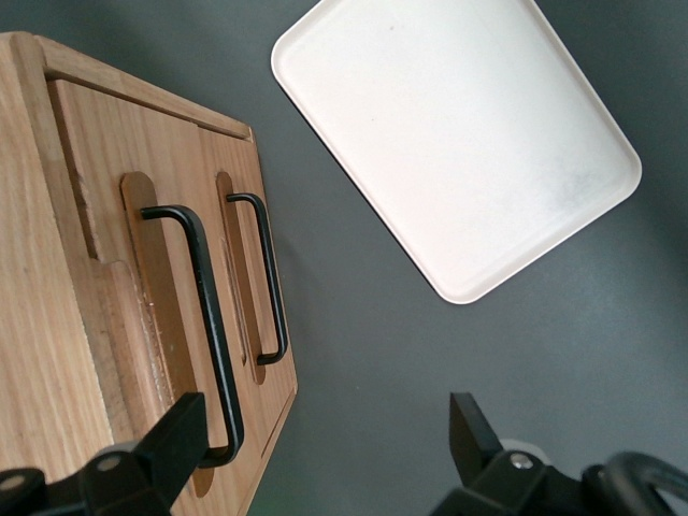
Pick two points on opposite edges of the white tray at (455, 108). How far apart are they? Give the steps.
Real size ≈ 26.9 cm
Edges: (353, 181), (559, 41)
Apparent size = √((559 − 353)² + (181 − 41)²) = 249 px
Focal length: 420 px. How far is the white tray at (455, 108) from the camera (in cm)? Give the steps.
Depth = focal length × real size ÷ apparent size = 420 × 26.9 ÷ 249 = 45.4 cm
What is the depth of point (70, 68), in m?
0.204
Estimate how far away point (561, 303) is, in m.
0.501
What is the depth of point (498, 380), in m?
0.527
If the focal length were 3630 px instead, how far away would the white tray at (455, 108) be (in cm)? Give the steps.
Depth = focal length × real size ÷ apparent size = 3630 × 26.9 ÷ 249 = 392.2 cm
